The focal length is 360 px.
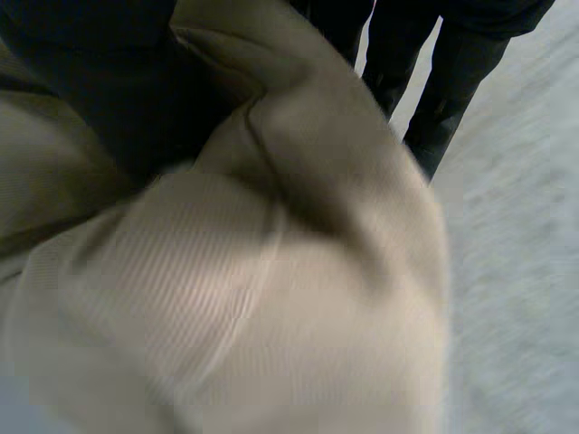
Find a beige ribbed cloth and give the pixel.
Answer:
(272, 299)

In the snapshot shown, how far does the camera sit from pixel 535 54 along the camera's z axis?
0.587 metres

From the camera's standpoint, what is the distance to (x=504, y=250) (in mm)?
539

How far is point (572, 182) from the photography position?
532 millimetres

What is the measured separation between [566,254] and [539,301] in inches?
3.14

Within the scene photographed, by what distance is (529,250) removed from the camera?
0.529 meters

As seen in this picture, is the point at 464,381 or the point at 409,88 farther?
the point at 409,88

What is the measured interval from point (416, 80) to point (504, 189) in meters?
0.241

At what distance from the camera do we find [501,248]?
54.1cm

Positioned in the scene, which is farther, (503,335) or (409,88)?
(409,88)

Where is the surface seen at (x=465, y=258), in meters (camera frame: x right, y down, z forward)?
(0.279, 0.069, 0.553)

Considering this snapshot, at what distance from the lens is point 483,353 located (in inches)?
20.41

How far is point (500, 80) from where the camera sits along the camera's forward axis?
1.951 feet

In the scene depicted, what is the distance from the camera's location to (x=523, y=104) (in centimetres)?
57.7

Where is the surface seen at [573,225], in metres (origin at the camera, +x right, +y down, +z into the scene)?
(0.423, 0.017, 0.520)

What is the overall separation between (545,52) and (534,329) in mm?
445

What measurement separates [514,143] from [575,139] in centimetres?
8.3
